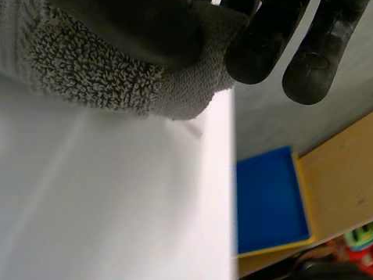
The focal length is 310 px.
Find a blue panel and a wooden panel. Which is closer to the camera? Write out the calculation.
Blue panel: at (271, 202), depth: about 91.2 cm
Wooden panel: at (368, 163), depth: about 81.2 cm
Compare the depths: 81.2 < 91.2
Answer: wooden panel
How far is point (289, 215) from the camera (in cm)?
85.9
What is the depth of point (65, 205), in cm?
17.5
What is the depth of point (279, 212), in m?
0.881
